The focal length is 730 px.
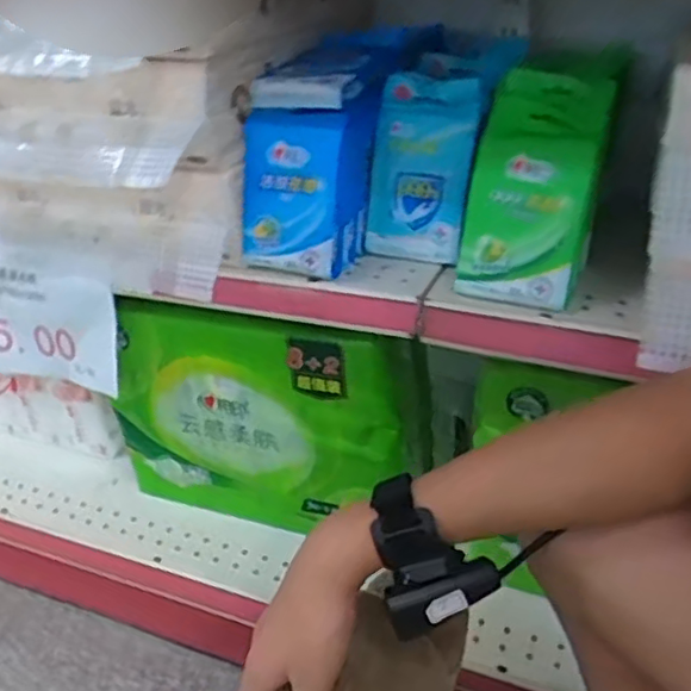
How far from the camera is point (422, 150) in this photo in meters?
0.608

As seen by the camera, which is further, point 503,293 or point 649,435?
point 503,293

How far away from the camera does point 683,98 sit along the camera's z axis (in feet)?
1.417

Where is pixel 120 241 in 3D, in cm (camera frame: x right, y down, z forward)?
(-20.4, -9.5, 66.2)

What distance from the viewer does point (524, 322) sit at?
1.786ft

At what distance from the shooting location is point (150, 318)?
717 millimetres

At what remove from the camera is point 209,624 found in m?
0.826

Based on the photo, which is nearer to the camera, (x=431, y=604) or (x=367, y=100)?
(x=431, y=604)

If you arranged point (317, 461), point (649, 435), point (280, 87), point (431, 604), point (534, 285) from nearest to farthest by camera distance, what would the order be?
point (649, 435)
point (431, 604)
point (534, 285)
point (280, 87)
point (317, 461)

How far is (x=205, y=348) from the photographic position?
0.720m

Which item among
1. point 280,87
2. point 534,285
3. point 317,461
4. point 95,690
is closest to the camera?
point 534,285

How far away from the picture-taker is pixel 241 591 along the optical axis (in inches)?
30.24

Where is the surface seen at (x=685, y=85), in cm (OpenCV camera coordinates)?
(19.8, -15.2, 42.5)

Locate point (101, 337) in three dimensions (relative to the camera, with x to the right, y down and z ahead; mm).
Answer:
(-243, -8, 728)

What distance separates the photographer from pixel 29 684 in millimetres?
915

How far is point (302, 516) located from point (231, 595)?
10.9 centimetres

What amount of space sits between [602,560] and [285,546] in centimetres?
45.6

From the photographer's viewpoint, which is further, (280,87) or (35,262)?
(35,262)

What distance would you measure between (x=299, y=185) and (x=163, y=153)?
0.107 m

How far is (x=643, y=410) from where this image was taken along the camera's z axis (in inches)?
14.89

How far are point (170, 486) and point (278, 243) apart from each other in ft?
1.298

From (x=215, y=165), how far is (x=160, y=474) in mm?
424

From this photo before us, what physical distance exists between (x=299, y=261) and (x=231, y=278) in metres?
0.069
